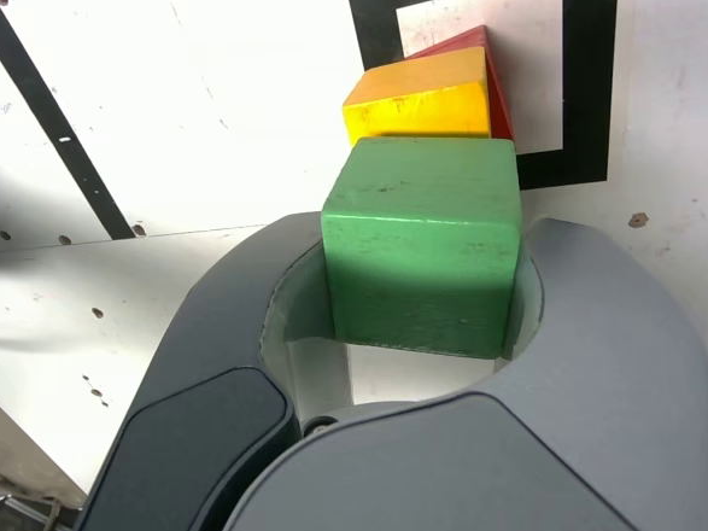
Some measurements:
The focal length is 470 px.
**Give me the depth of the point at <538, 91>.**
19.5 cm

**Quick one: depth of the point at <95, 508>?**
5.9 cm

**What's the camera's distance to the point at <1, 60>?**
23.9 cm

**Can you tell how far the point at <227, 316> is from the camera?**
8.6 cm

